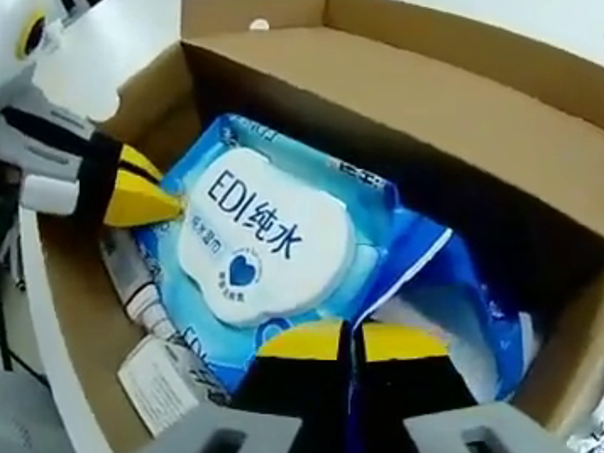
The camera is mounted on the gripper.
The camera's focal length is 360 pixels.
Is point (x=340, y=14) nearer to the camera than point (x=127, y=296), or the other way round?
point (x=127, y=296)

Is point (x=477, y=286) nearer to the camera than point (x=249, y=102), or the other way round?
point (x=477, y=286)

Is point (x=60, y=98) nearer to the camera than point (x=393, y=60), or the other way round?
point (x=393, y=60)

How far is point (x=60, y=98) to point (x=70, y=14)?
168.3 cm

